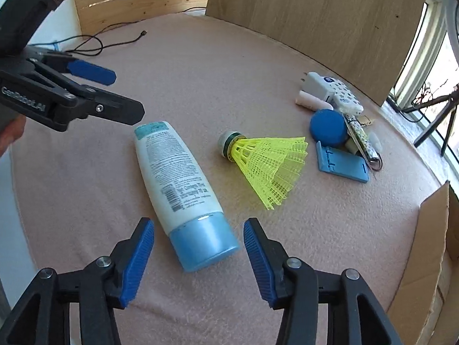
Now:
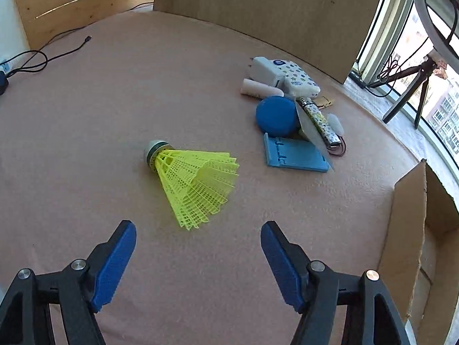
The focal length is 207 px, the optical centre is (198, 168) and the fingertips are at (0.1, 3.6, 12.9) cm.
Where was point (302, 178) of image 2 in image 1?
[347, 185]
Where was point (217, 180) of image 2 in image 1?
[287, 169]
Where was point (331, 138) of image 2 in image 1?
[371, 154]
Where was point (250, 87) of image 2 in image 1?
[304, 99]
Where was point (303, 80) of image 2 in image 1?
[350, 98]
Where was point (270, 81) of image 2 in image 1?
[322, 95]
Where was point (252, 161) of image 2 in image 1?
[307, 165]
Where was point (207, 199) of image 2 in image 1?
[276, 187]
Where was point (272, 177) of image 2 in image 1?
[323, 180]
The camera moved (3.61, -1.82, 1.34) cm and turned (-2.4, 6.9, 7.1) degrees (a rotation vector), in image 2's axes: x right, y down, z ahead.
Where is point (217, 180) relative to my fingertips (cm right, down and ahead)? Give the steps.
Same point in image 1: (287, 169)
Lens distortion: too large to triangulate
Estimated depth ≈ 15.7 cm
Right of the camera = (x - centre x) * depth / focal length = (217 - 198) * 15.7 / 207 = 1.4 cm
Down from the camera = (y - centre y) * depth / focal length = (180 - 168) * 15.7 / 207 = 0.9 cm
From the fingertips = (right, down, depth) - fingertips = (1.4, 0.9, 15.7) - (0.1, 3.6, 12.9) = (1.3, -2.7, 2.8) cm
If I closed now, would that point be between the fingertips? no
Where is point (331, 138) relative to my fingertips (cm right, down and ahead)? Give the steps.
Same point in image 1: (371, 154)
Lens distortion: too large to triangulate
Estimated depth ≈ 20.6 cm
Right of the camera ≈ 15.7 cm
Down from the camera ≈ -3.5 cm
From the fingertips = (right, down, depth) - fingertips = (15.7, -3.5, 20.6) - (0.1, 3.6, 12.9) = (15.6, -7.1, 7.7) cm
If I closed now, would that point be between the fingertips? no
